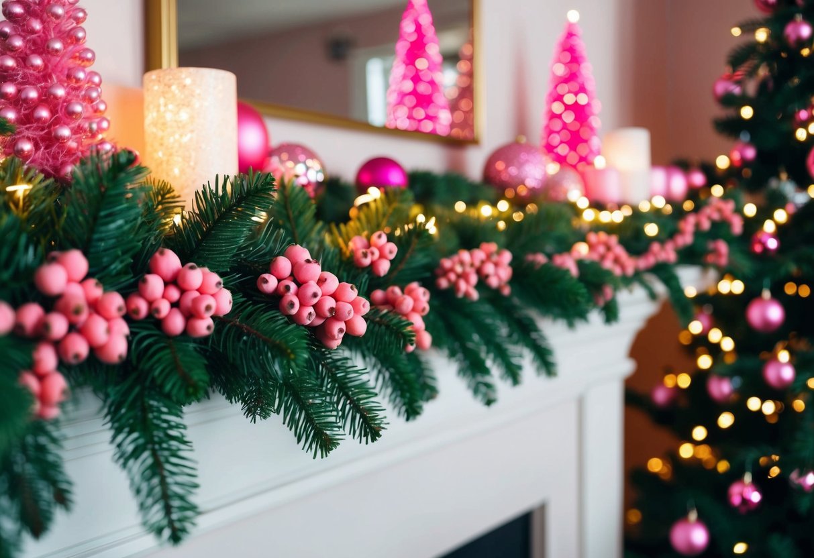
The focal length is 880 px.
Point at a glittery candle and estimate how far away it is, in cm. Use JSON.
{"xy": [190, 126], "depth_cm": 73.0}
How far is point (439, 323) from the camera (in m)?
0.818
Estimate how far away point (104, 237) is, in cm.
54.5
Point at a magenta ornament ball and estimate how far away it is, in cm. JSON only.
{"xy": [251, 138], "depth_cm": 83.4}
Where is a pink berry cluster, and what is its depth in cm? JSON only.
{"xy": [314, 296], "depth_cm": 60.4}
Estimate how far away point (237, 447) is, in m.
0.744
